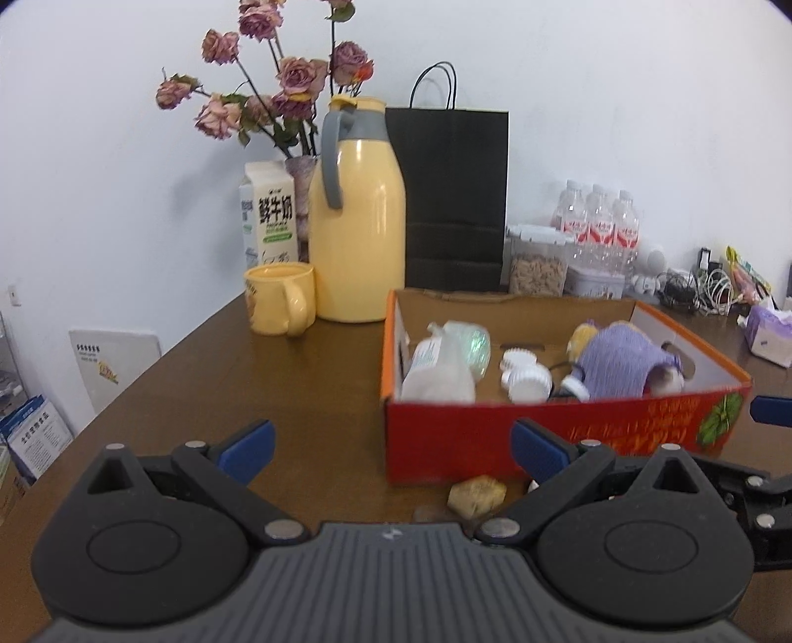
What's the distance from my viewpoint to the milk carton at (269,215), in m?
about 0.540 m

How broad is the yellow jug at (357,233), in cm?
about 13.3 cm

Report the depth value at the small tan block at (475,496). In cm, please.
about 20.8 cm

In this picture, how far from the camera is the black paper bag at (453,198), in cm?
about 58.1 cm

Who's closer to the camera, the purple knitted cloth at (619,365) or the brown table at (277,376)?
the purple knitted cloth

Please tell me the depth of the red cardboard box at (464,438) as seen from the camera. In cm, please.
about 21.4 cm

